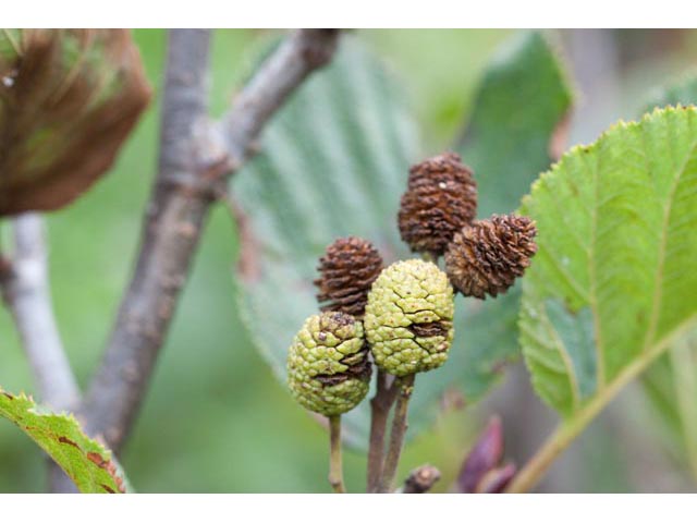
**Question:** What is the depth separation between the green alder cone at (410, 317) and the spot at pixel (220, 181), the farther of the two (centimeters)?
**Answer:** 8.9 cm farther.

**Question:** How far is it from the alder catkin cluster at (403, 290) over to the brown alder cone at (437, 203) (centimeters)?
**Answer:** Straight line: 2.2 cm.

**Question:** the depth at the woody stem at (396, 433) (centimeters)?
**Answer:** Close to 19.8 cm.

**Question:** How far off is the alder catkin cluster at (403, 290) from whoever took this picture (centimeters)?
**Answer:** Its depth is about 19.2 cm.

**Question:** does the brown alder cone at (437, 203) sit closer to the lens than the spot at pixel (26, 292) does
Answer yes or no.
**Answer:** yes

